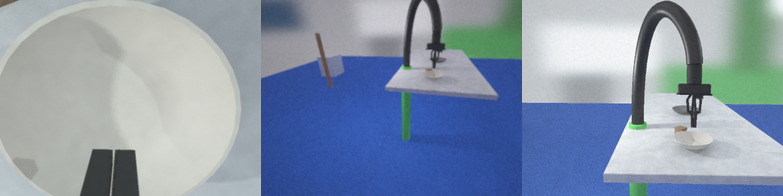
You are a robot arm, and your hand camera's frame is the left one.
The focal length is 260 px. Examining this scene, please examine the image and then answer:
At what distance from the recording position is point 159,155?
0.663ft

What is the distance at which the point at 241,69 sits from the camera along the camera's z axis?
0.182m

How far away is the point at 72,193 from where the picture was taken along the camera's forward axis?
194mm

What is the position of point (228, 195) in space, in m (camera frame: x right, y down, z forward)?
(0.089, 0.089, 0.240)

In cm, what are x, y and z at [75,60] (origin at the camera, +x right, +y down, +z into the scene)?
(-3.6, -2.5, 17.0)

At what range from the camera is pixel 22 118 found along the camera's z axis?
0.173 m

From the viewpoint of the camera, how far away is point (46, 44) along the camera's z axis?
0.149m

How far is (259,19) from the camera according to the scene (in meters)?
0.167

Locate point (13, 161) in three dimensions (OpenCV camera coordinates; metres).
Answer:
(-0.078, 0.042, 0.171)

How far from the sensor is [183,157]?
0.194m

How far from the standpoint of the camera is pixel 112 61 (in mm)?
173

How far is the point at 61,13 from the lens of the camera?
12.8cm
